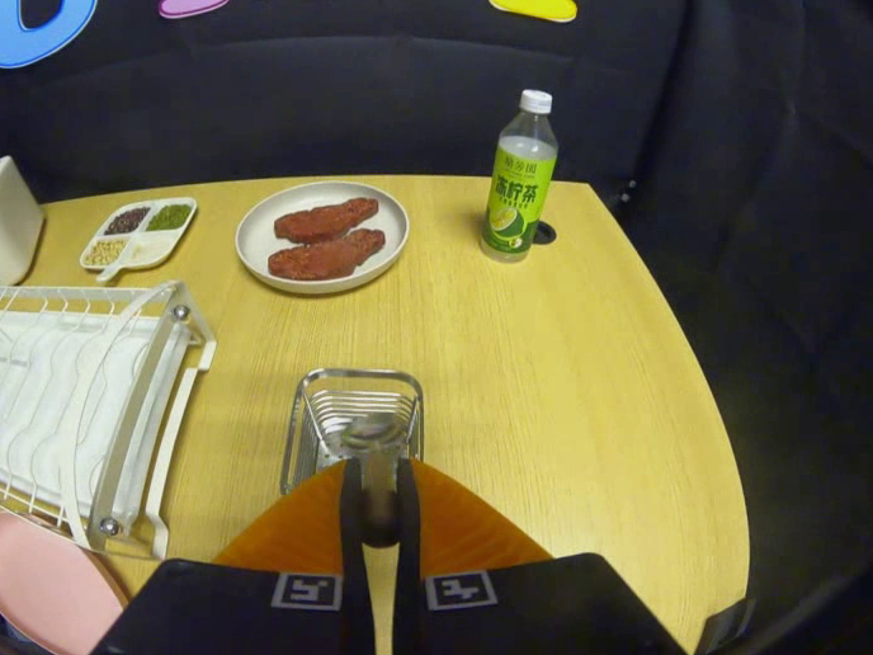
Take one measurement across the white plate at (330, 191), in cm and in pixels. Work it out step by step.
Physical size ≈ 19.7 cm
Edges: (236, 238), (406, 238)
Size in the image = 406 - 236 = 170 px
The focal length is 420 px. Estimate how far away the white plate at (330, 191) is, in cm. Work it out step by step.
Depth = focal length · physical size / size in the image = 420 · 19.7 / 170 = 48.7 cm
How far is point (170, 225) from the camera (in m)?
0.484
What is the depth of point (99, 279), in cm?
40.4
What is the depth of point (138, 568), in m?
0.203
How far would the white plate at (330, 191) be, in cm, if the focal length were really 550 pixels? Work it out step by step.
Depth = focal length · physical size / size in the image = 550 · 19.7 / 170 = 63.7 cm
